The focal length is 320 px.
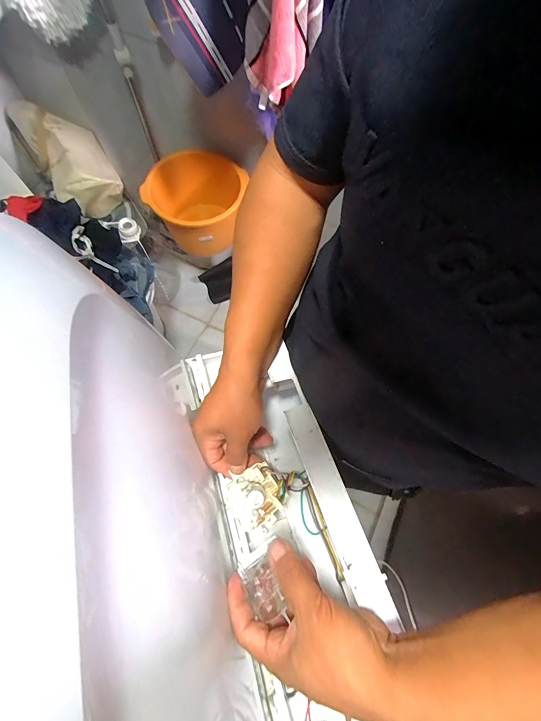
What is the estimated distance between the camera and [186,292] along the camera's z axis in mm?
1373

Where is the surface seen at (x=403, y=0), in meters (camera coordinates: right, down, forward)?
(0.084, -0.226, 0.198)

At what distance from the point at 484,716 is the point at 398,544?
1069mm

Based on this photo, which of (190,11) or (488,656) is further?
(190,11)

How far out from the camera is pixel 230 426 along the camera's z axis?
33.3 cm

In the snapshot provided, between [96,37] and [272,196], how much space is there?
85.1cm

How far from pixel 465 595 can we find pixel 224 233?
4.522 feet

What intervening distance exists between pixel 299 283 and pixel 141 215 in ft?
3.327

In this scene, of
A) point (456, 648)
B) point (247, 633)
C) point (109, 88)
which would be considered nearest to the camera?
point (456, 648)

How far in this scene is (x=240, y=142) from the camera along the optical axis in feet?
3.298

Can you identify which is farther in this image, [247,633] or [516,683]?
[247,633]

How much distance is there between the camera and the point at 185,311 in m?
1.362

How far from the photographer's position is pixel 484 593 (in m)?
0.919

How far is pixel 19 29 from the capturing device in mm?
607

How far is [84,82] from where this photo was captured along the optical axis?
2.654 feet

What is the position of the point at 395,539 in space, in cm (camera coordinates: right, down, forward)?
(44.3, 63.9, 112.3)

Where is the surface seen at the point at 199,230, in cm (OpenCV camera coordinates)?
(-24.0, -44.1, 107.3)

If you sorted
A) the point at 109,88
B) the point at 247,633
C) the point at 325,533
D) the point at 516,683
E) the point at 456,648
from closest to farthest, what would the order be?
the point at 516,683
the point at 456,648
the point at 247,633
the point at 325,533
the point at 109,88

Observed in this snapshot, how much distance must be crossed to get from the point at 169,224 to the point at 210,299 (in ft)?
1.343

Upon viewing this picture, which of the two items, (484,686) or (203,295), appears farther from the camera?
(203,295)

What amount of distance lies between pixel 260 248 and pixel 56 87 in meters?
0.873

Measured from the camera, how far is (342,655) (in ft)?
0.720

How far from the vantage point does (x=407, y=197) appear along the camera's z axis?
0.875ft
